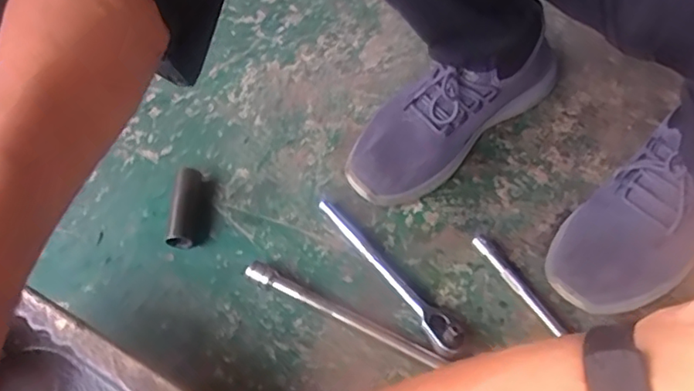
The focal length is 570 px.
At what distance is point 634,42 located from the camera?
49.4cm

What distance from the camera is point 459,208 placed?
0.580m

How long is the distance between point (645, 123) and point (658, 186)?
0.522 ft

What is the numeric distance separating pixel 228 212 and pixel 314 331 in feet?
0.514

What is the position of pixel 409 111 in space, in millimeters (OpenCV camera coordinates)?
(62, -84, 575)

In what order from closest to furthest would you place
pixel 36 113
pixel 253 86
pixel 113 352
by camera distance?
1. pixel 36 113
2. pixel 113 352
3. pixel 253 86

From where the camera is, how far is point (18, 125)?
238mm

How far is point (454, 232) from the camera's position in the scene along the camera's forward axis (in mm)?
567

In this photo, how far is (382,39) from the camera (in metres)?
0.691

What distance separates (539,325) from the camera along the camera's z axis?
1.687 ft

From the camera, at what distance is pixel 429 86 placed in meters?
0.567

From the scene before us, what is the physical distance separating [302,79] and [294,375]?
340 millimetres

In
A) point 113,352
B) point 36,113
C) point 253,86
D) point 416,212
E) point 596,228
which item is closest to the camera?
point 36,113

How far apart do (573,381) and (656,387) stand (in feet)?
0.103

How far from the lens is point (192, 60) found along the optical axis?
380mm

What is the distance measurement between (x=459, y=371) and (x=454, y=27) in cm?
30.5

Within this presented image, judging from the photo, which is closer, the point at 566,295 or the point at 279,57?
the point at 566,295

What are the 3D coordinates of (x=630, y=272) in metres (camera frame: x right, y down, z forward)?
(0.244, 0.066, 0.494)

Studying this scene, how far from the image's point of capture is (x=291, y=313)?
542 millimetres

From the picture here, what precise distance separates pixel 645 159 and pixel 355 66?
32.9 cm

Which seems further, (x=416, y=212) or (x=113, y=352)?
(x=416, y=212)

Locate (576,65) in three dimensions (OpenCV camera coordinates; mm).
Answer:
(259, -147, 648)
